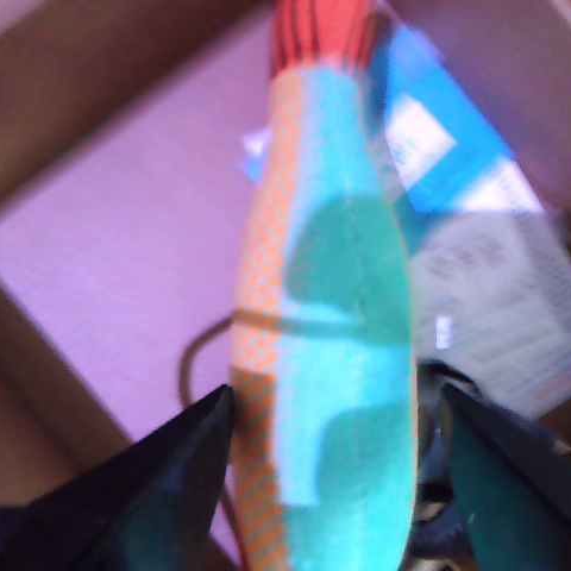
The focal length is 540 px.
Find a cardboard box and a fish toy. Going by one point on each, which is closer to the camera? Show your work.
Cardboard box: at (118, 238), depth ≈ 19.3 cm
Fish toy: at (327, 332), depth ≈ 12.7 cm
Compare the depths: 12.7 < 19.3
Answer: fish toy
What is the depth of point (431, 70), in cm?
20.7
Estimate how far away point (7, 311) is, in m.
0.188
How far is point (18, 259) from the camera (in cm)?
19.0
